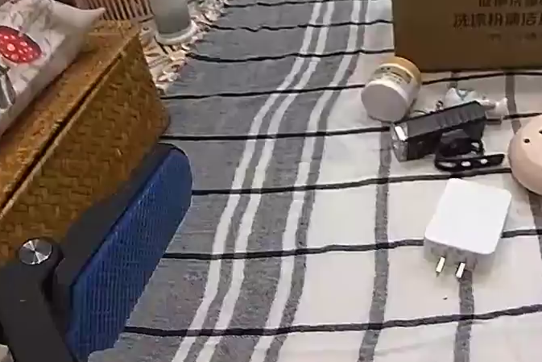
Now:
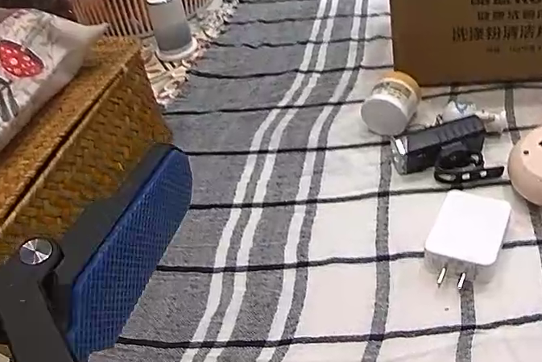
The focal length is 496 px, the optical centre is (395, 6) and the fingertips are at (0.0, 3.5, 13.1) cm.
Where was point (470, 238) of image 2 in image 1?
[469, 228]
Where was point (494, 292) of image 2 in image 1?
[493, 281]
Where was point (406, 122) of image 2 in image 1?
[406, 108]
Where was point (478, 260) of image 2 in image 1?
[478, 249]
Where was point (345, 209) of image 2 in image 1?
[345, 195]
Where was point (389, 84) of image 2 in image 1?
[389, 69]
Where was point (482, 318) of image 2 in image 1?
[481, 308]
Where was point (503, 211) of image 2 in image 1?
[503, 200]
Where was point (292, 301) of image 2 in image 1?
[291, 289]
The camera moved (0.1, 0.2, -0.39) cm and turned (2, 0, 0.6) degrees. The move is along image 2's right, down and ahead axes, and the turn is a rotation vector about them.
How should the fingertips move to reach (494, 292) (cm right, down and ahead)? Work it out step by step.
Match in image 1: (493, 281)
Lens distortion: too large to triangulate
Depth ≈ 25.6 cm
Right of the camera ≈ 5.9 cm
Down from the camera ≈ 17.0 cm
From the fingertips = (right, down, depth) - fingertips = (5.9, 17.0, 25.6) - (0.0, 3.5, 13.1) = (5.9, 13.5, 12.5) cm
Between the fingers? no
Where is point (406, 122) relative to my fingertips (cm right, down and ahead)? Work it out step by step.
Match in image 1: (406, 108)
Lens distortion: small
Without the rotation = (406, 108) rotated by (-2, 0, -0.6) degrees = (407, 126)
Disparity in y = 126 - 122 = 4 px, too small to triangulate
Depth ≈ 38.4 cm
Right of the camera ≈ 0.9 cm
Down from the camera ≈ 9.2 cm
From the fingertips = (right, down, depth) - fingertips = (0.9, 9.2, 38.4) - (0.0, 3.5, 13.1) = (0.9, 5.7, 25.3) cm
Between the fingers? no
